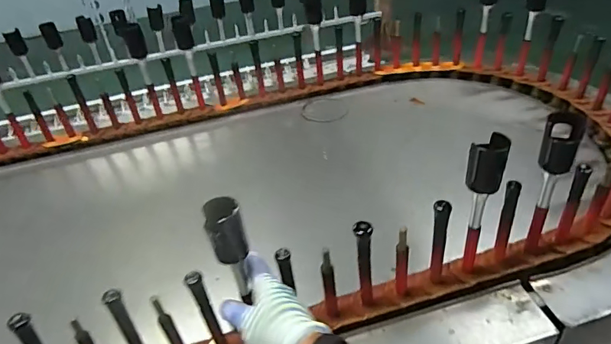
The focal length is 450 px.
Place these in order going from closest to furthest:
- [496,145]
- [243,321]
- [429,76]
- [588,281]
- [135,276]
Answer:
[243,321] → [496,145] → [588,281] → [135,276] → [429,76]

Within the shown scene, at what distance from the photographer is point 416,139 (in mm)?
1005

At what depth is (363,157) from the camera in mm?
976

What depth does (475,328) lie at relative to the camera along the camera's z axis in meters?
0.607

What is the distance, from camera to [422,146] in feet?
3.234

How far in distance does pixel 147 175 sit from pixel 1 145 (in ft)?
1.070

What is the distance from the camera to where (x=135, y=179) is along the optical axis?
1.104 metres

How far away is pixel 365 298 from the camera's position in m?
0.616

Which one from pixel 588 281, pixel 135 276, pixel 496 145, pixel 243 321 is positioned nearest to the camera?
pixel 243 321

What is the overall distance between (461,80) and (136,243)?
36.83 inches

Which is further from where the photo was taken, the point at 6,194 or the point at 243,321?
the point at 6,194

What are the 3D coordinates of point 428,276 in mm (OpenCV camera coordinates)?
(178, 151, 647)

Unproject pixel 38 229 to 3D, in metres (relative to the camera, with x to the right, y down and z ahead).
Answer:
(-0.600, 0.128, 1.006)

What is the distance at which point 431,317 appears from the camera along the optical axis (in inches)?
24.64

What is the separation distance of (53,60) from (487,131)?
1.219 metres

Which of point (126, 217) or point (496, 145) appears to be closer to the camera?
point (496, 145)

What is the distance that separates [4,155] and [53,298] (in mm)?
349

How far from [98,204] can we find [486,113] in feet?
3.236

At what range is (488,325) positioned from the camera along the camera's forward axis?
24.05 inches

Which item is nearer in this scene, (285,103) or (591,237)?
(591,237)

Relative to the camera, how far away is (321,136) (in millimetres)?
1019

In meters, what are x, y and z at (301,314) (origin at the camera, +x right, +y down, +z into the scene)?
(-0.004, 0.143, 0.450)

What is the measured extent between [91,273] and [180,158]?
34.6cm
